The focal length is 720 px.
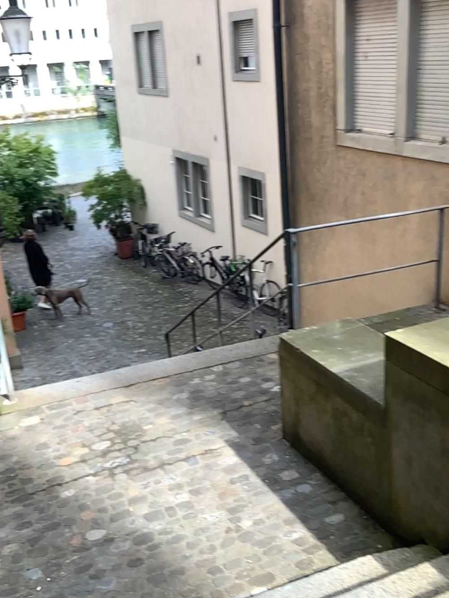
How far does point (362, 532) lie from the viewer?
3286 millimetres

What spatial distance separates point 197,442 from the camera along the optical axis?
426cm

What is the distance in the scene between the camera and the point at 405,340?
9.48 feet

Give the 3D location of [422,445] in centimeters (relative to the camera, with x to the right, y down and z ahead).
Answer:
(81, 60, 292)

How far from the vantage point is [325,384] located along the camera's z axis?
353 cm

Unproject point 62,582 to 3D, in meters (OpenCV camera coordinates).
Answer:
(-0.71, 1.25, 3.16)

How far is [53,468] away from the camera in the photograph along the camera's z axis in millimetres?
4075

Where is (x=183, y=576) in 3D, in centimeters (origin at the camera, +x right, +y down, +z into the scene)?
(-18, 121, 313)

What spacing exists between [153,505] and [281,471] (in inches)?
27.9

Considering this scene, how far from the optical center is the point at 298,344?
388cm

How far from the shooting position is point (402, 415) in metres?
3.01

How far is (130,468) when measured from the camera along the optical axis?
4.03 m

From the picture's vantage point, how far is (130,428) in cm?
448
